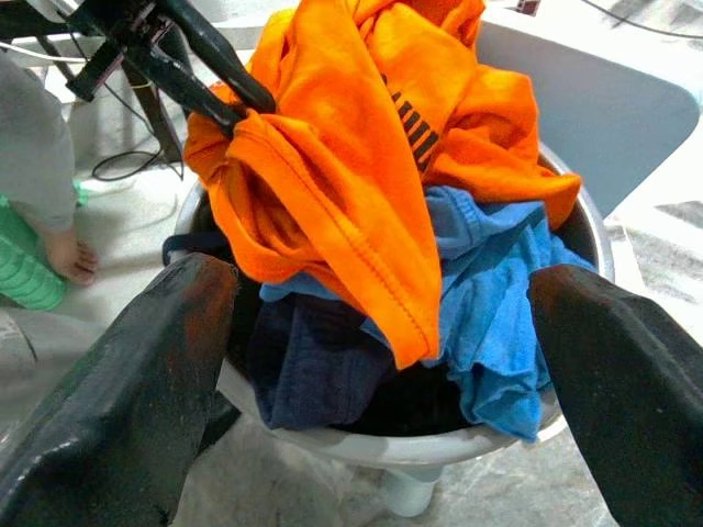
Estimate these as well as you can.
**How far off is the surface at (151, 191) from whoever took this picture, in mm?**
Somewhere near 1072 millimetres.

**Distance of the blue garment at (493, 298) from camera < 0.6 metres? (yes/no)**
yes

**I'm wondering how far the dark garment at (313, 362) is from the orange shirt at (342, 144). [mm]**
~116 millimetres

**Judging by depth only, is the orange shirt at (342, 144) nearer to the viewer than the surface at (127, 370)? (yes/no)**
no

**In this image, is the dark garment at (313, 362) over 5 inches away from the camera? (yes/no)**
yes

